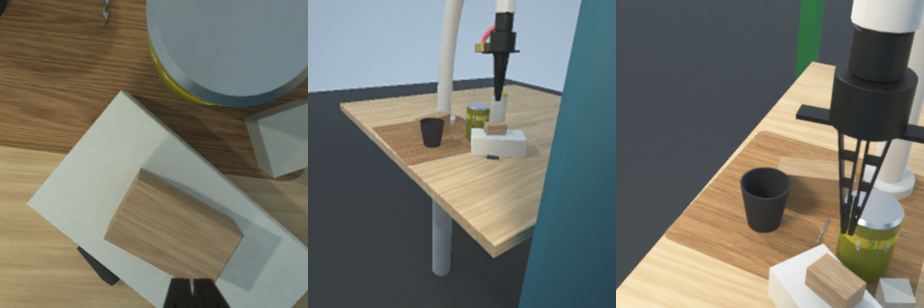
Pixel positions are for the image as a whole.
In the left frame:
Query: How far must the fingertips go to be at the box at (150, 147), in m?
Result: 0.103 m
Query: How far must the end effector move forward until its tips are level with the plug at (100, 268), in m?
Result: 0.137 m
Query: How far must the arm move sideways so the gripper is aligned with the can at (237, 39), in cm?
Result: right 2.0 cm
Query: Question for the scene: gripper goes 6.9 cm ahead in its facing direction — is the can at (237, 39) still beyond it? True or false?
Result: false
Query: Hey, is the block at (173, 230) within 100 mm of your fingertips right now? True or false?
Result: true
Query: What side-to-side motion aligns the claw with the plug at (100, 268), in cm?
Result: left 5.0 cm
